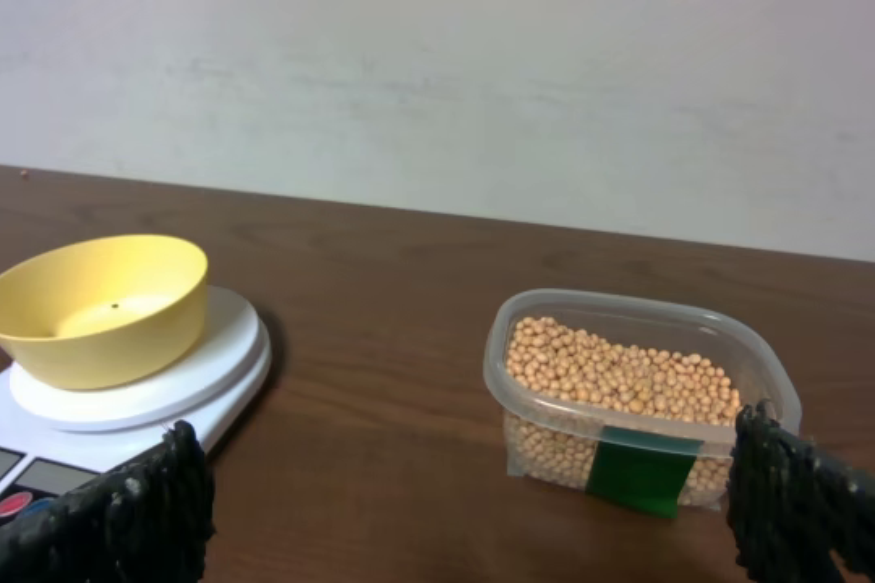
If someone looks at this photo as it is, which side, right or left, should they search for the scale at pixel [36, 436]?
left
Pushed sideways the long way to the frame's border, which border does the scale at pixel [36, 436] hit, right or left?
right
